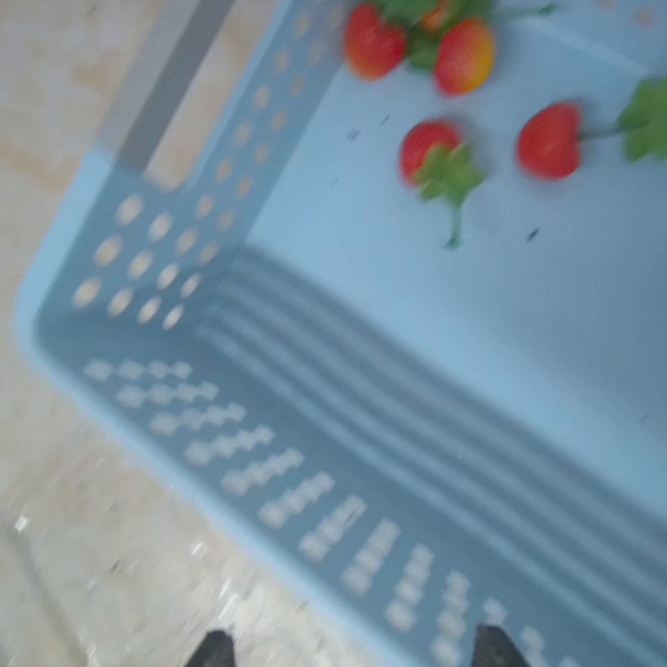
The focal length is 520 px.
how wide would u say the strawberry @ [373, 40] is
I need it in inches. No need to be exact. Roughly 1 in.
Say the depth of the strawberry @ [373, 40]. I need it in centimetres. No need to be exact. About 21 cm.
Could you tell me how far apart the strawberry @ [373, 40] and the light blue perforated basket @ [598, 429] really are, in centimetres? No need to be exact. I get 17 cm.
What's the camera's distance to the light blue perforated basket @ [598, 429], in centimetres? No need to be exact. I'd estimate 19 cm.
